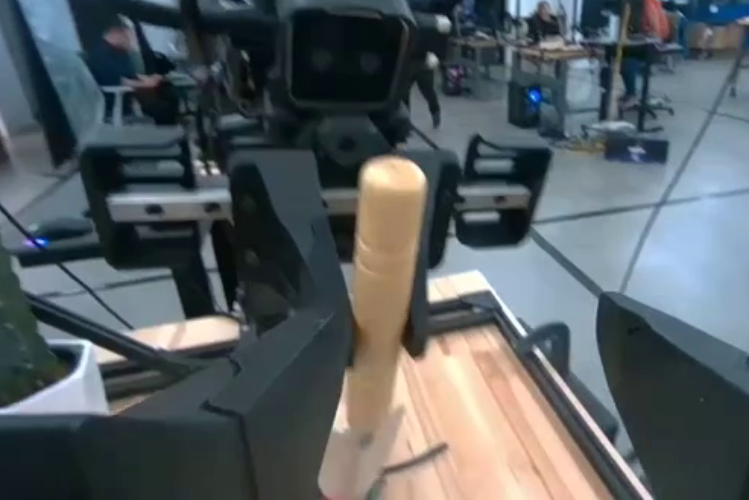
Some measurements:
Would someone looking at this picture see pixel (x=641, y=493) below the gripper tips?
yes
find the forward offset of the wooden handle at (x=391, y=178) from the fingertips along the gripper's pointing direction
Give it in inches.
0.8 inches
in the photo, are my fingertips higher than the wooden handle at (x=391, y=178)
no
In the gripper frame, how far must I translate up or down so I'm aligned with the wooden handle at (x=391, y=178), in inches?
up: 1.0 inches
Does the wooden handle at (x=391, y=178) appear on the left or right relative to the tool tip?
left
